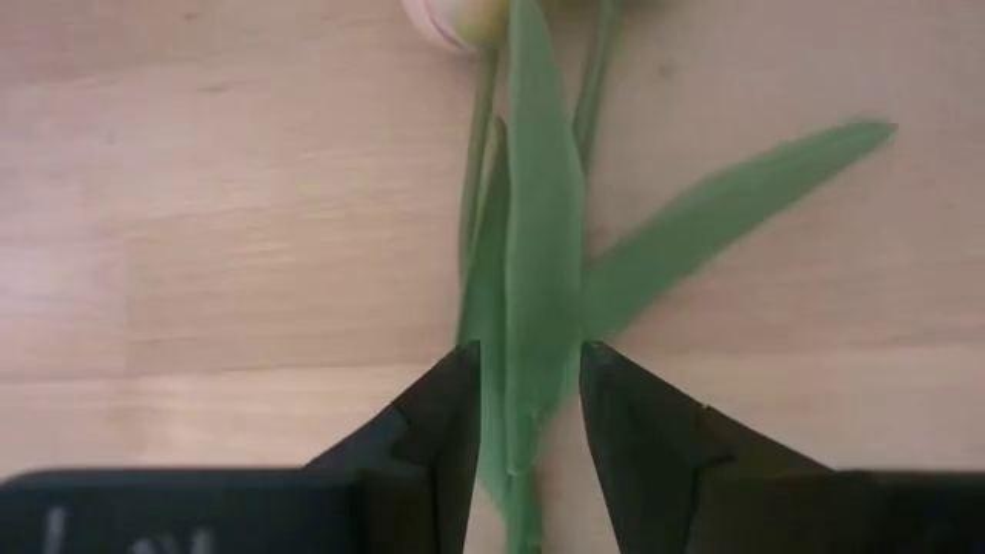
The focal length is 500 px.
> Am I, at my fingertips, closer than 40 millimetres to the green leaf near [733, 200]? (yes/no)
No
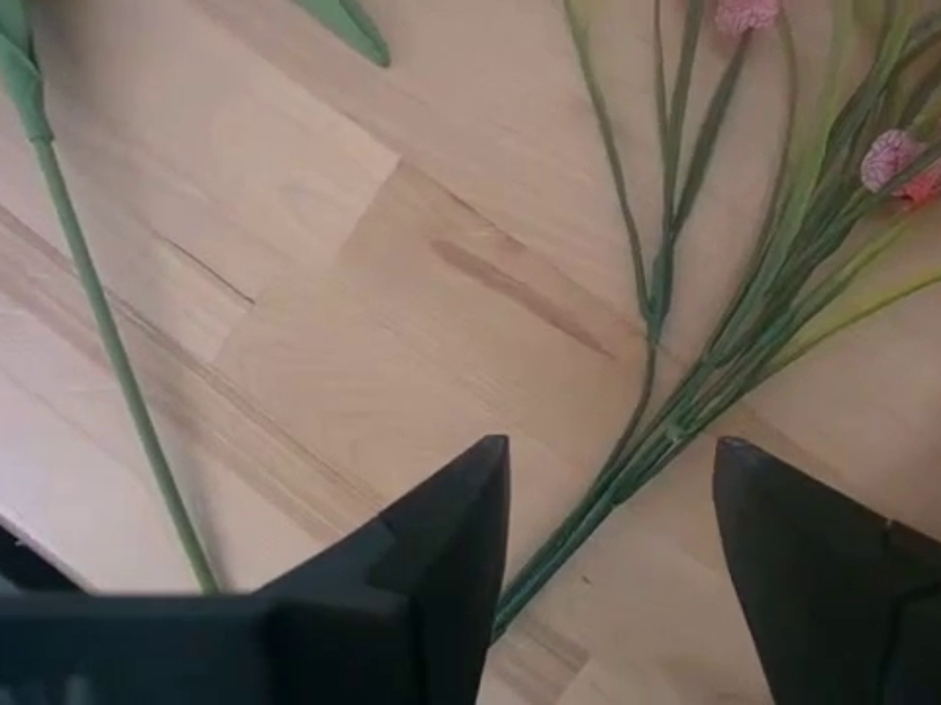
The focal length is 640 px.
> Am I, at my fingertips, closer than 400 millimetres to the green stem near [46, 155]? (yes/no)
Yes
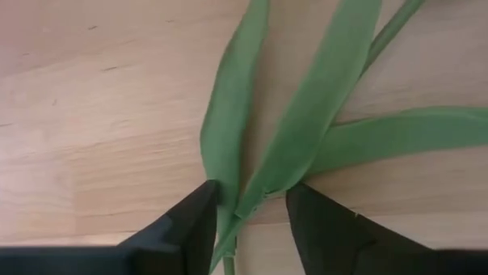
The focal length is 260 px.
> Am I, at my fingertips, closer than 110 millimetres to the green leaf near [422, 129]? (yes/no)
Yes
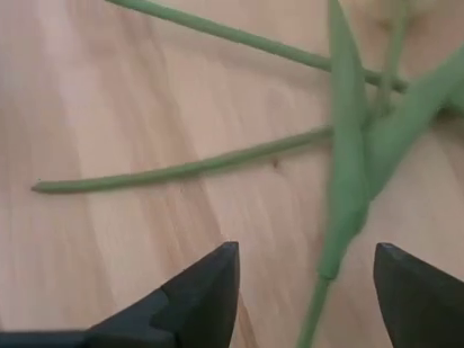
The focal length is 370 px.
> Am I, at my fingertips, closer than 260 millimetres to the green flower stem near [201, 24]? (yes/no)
Yes
